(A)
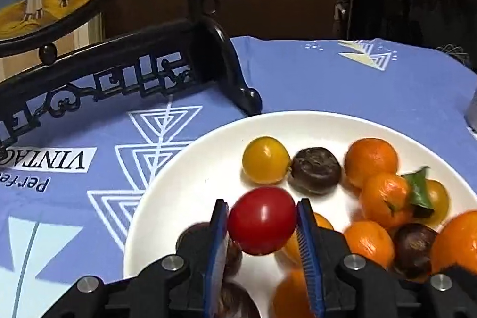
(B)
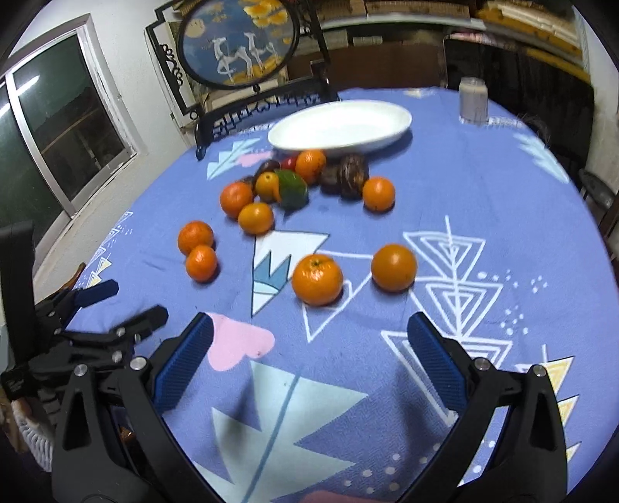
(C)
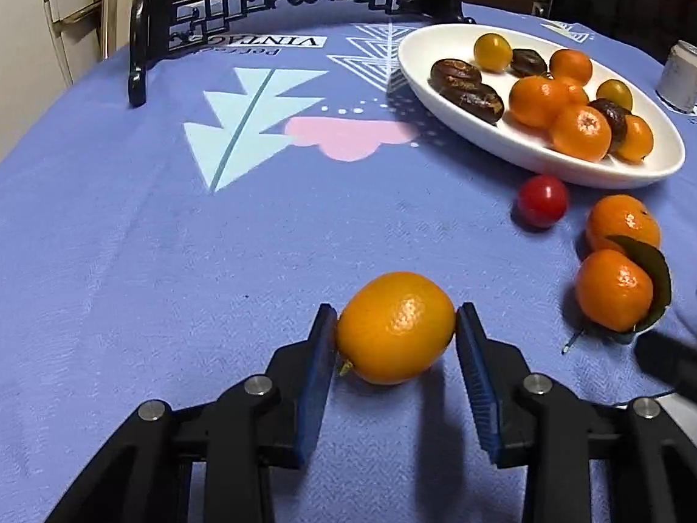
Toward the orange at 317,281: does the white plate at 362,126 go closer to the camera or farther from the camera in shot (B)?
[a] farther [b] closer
b
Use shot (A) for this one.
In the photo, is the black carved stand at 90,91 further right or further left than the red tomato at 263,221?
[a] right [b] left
b
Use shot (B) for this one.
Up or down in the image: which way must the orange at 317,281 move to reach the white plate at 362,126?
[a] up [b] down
a
